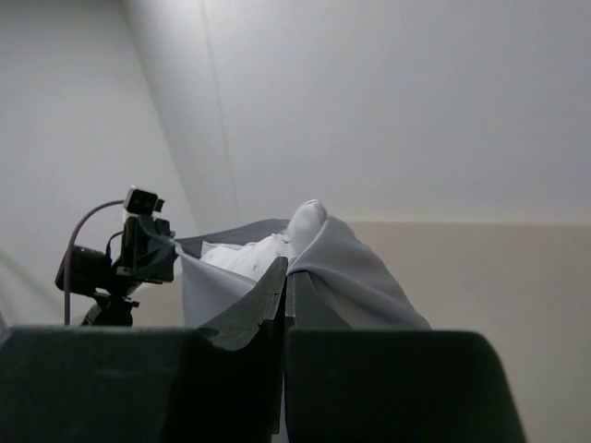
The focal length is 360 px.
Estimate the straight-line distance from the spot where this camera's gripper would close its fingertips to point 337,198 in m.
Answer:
0.763

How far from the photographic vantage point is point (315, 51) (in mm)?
793

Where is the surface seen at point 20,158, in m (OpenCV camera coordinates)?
(-1.036, -0.222, 1.311)

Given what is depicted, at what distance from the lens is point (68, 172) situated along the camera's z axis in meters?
1.395

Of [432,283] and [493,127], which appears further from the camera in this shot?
[432,283]

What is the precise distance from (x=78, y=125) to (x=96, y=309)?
1122 millimetres

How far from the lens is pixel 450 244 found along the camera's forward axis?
69.7cm

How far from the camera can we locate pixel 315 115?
0.862m

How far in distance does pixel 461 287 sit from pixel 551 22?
456 millimetres

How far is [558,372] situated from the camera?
0.599 m

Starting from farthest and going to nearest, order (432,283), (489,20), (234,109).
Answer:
(234,109), (432,283), (489,20)

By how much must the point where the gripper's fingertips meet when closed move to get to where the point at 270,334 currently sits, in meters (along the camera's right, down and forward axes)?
(-0.001, 0.004, -0.075)

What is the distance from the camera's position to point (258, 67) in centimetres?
96.7

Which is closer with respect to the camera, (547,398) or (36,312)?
(547,398)

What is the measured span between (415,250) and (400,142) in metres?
0.231

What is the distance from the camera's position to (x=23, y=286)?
136.6cm

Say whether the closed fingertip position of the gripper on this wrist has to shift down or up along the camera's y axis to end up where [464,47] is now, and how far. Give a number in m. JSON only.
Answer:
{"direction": "up", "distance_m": 0.285}

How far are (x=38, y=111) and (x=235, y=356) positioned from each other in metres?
1.664

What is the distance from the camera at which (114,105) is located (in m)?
1.458

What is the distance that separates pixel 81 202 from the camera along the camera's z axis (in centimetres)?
143.1

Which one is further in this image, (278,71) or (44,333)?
(278,71)

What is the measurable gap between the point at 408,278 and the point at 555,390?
0.320m

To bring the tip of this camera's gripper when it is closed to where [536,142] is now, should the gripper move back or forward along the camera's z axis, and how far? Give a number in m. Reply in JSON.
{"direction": "forward", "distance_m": 0.383}

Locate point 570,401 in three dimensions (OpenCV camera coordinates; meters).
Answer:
(0.445, 0.304, 0.598)

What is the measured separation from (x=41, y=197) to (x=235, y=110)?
85.8 cm

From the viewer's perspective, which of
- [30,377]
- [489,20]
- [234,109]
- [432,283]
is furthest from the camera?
[234,109]

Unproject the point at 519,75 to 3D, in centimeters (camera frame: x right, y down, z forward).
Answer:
(31.1, -20.7, 51.6)
